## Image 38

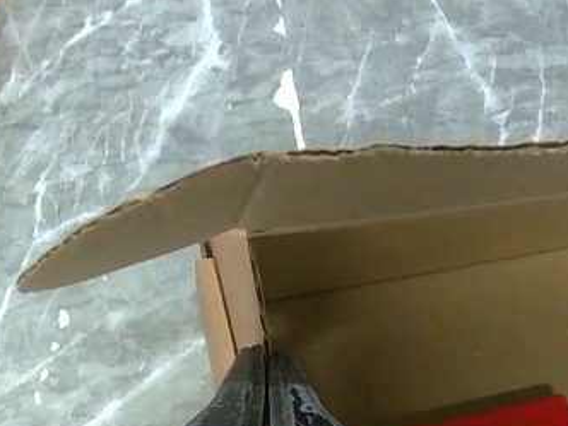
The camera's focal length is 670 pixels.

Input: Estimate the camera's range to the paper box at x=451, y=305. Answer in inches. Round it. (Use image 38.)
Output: about 11 inches
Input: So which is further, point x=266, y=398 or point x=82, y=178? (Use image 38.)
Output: point x=82, y=178
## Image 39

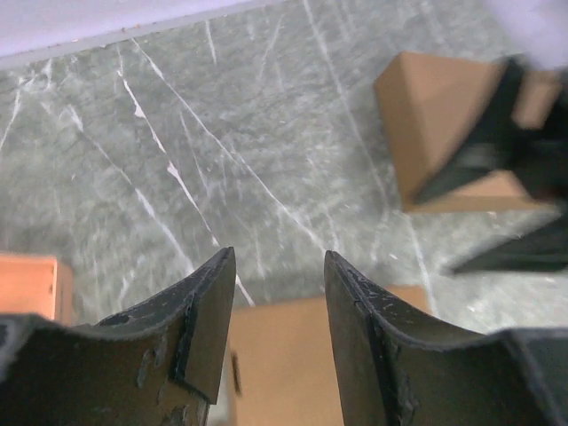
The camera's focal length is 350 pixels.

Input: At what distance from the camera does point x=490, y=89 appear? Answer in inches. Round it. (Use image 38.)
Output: about 13 inches
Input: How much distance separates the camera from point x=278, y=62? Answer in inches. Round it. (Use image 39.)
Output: about 17 inches
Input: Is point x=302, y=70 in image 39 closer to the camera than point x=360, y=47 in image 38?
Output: no
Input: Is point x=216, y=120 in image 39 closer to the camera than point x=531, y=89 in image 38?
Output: no
